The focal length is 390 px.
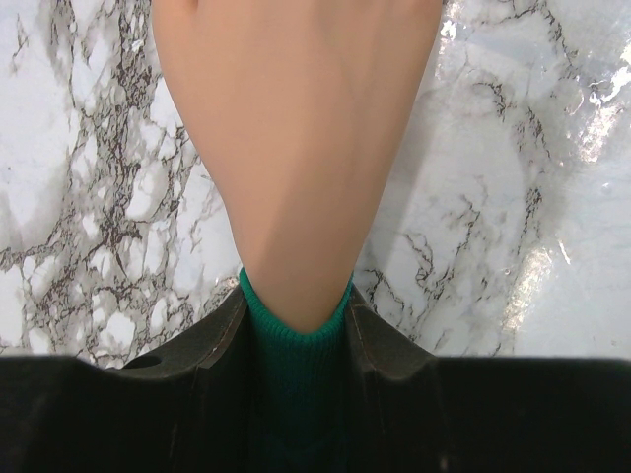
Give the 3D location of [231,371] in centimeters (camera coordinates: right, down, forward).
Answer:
(-2.1, 3.2, 9.5)

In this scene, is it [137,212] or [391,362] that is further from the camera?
[137,212]

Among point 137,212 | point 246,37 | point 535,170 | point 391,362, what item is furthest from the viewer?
point 137,212

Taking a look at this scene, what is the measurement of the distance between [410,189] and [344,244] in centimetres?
8.6

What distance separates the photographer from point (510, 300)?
0.599ft

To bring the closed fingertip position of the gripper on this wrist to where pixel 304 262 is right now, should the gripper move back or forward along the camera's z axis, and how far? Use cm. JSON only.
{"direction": "back", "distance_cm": 3.7}

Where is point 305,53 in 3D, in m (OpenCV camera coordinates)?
(-0.003, -0.050, 0.102)

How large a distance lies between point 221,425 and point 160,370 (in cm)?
2.6

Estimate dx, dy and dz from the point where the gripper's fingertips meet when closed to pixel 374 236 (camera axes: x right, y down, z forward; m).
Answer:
(0.035, -0.021, 0.047)

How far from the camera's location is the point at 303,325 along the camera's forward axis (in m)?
0.11

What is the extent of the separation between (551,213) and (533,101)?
5.1cm

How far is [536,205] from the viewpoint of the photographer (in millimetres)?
175

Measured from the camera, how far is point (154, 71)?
218 millimetres

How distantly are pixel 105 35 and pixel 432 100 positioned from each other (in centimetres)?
19.2

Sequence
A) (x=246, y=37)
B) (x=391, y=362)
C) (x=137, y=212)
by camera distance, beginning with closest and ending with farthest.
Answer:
(x=391, y=362) → (x=246, y=37) → (x=137, y=212)

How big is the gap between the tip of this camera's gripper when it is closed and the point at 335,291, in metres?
0.03

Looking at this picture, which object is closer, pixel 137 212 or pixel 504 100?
pixel 504 100

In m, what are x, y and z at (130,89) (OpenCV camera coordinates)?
(-0.109, -0.089, 0.223)

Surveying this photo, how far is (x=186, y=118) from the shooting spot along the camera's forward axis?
0.12 meters

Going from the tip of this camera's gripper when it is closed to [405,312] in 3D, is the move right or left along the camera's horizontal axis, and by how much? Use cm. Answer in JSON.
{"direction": "right", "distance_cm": 5.1}

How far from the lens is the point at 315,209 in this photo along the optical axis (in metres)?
0.11

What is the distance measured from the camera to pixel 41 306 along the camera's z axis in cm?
26.0

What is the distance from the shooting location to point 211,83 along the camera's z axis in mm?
111

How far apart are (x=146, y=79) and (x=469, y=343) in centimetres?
22.7

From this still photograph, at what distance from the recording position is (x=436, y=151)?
0.18 meters

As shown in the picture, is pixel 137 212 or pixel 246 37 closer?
pixel 246 37

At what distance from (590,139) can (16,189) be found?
1.090ft
